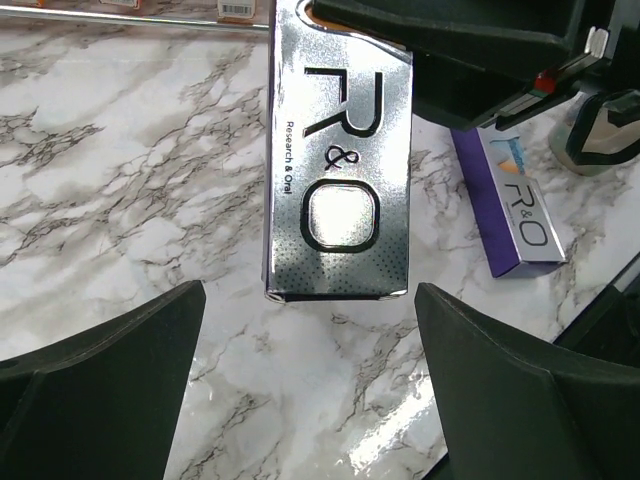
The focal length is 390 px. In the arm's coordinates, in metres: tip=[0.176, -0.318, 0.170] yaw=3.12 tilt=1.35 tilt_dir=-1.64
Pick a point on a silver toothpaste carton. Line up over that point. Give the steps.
Silver toothpaste carton: at (336, 215)
Where the gripper would land: (305, 294)
Error right in the image ≈ 0.005 m
Error up in the image ≈ 0.015 m
Image right, in the arm's axes = (cos(yaw), sin(yaw)) = (cos(3.12), sin(3.12)) = (-1.000, 0.022)
Image up, in the arm's axes = (-sin(yaw), cos(yaw)) = (-0.022, -1.000)
Move = error right * image right + error up * image up = 0.005 * (-1.000, 0.022) + 0.015 * (-0.022, -1.000) = (-0.005, -0.015) m
New position = tip + move = (0.176, -0.318) + (-0.005, -0.015) = (0.171, -0.333) m
Distance to move = sqrt((-0.005)^2 + (-0.015)^2) = 0.016 m
Lined up before moving (within 0.02 m)? 0.016 < 0.02, so yes
